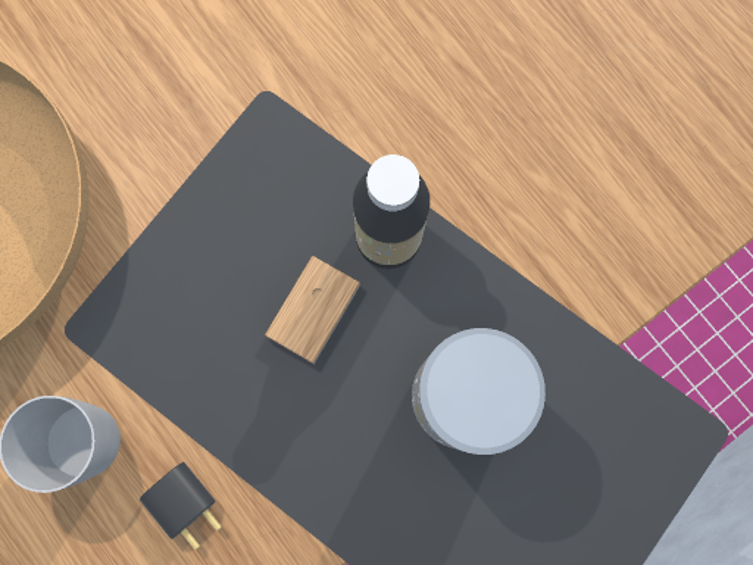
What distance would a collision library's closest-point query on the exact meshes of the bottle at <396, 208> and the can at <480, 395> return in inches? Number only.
2.7
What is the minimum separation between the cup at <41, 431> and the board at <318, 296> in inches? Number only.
4.8
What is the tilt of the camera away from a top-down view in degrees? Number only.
10
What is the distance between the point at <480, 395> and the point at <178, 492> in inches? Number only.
8.7
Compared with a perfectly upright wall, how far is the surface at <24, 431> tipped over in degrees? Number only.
4
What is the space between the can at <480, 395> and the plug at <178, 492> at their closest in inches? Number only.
5.9
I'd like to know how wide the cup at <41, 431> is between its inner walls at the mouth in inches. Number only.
2.3
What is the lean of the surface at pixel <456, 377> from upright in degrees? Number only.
90
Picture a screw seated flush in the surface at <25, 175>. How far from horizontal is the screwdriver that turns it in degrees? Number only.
89
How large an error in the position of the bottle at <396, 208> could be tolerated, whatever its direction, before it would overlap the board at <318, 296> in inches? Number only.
0.7
